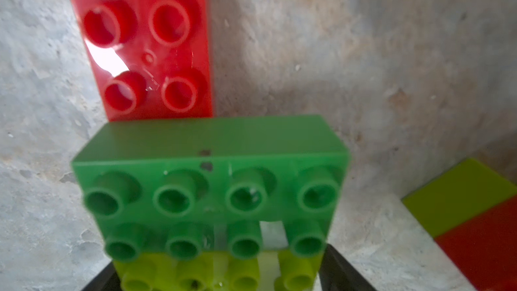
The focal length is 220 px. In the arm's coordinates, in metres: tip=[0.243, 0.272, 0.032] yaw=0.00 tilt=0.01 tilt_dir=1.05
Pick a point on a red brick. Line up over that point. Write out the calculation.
Red brick: at (151, 55)
Going straight down, the gripper lands at: (227, 215)
Gap right in the picture ≈ -0.021 m
Gap up in the picture ≈ 0.077 m
Picture right, in the arm's axes = (cos(yaw), sin(yaw)) = (cos(0.00), sin(0.00)) = (1.000, 0.000)
Picture up, in the arm's axes = (-sin(yaw), cos(yaw)) = (0.000, 1.000)
Move = gap right · picture right + gap up · picture up = -0.021 · (1.000, 0.000) + 0.077 · (0.000, 1.000) = (-0.021, 0.077) m
New position = tip + move = (0.243, 0.272) + (-0.021, 0.077) = (0.222, 0.349) m
Distance to move = √((-0.021)² + 0.077²) = 0.080 m
Lined up before moving (within 0.02 m)? 0.080 ≥ 0.02, so no
